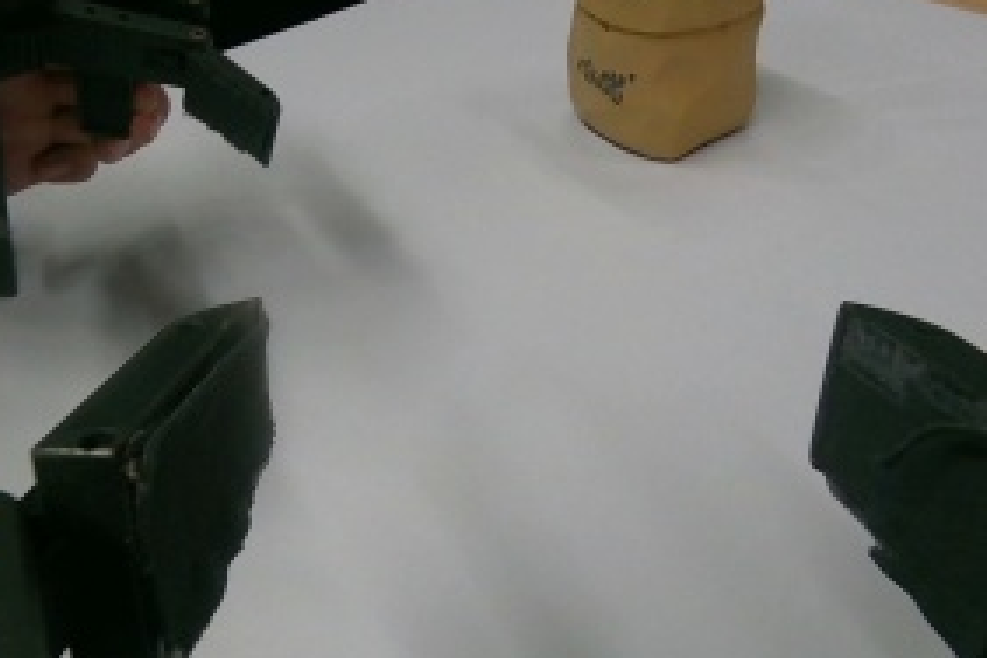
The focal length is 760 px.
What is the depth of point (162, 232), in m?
0.354
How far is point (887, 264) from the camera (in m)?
0.260
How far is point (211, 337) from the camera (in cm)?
8.4
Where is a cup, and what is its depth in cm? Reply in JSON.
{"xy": [670, 33], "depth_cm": 28.6}
